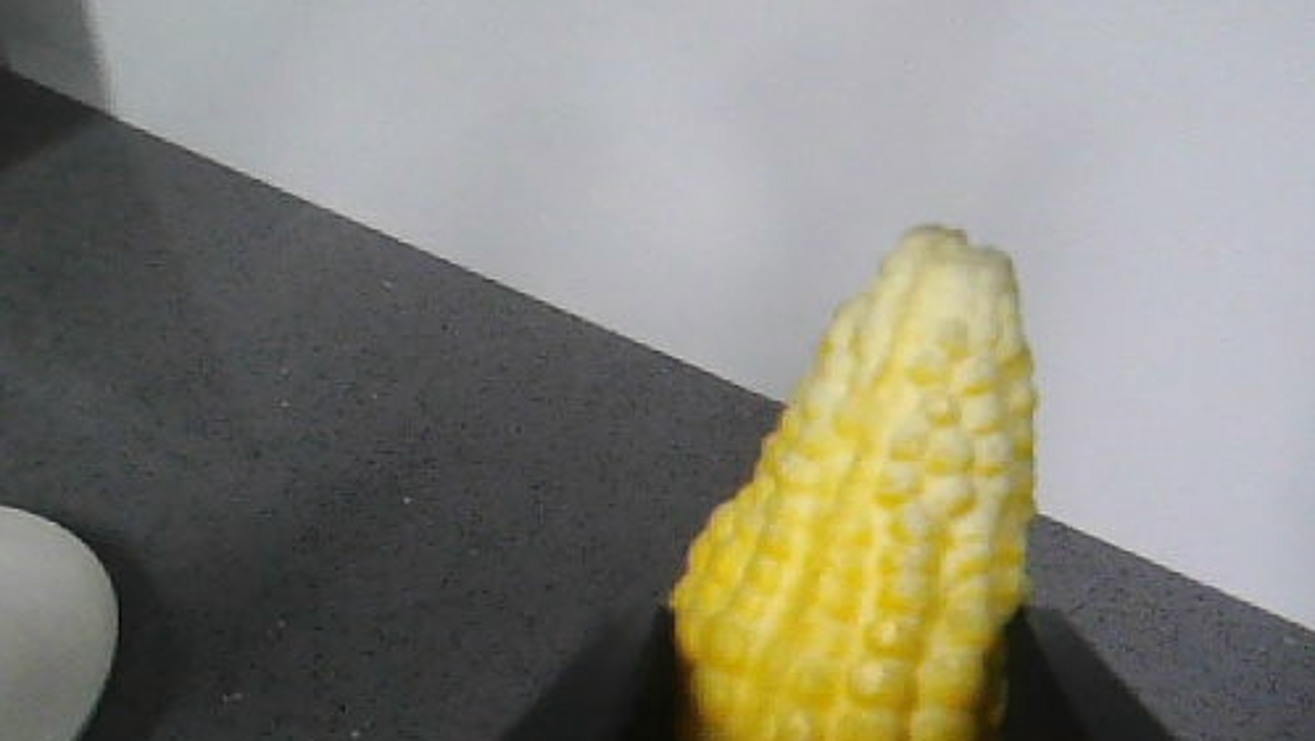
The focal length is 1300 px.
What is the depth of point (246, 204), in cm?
74.2
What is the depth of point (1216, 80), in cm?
42.5
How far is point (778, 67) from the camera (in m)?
0.516
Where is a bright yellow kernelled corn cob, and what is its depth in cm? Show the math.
Position in the image: (849, 592)
Endpoints: (677, 636), (998, 645)
Size in the image = √((998 - 677)² + (645 - 636)²) = 321 px
Physical size ≈ 2.6 cm
Distance = focal length · physical size / size in the image = 1300 · 2.6 / 321 = 10.5 cm
